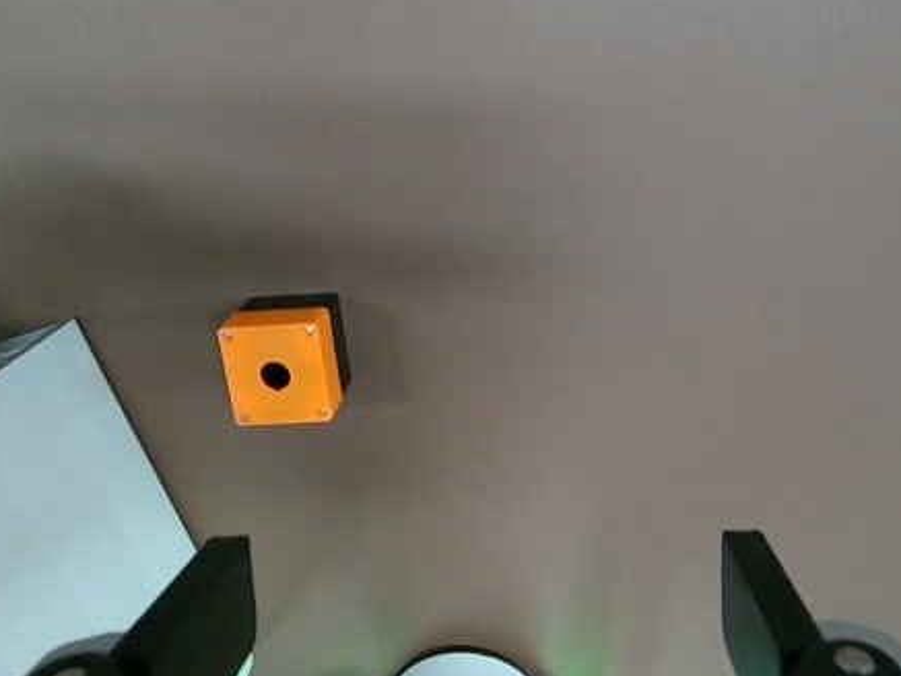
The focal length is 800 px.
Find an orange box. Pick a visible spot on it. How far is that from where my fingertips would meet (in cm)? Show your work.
Where the fingertips would meet: pixel (488, 547), depth ≈ 16.4 cm
Orange box: pixel (281, 345), depth ≈ 56.7 cm
Ahead = object depth − fingertip depth = 56.7 − 16.4 = 40.3 cm
Right of the fingertips ≈ -17.4 cm
Down from the fingertips ≈ 0.3 cm
Distance = √(ahead² + right² + down²) = √(40.3² + (-17.4)² + 0.3²) = 43.9 cm
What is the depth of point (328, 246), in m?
0.610
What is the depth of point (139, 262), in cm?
61.6
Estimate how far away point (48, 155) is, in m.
0.592
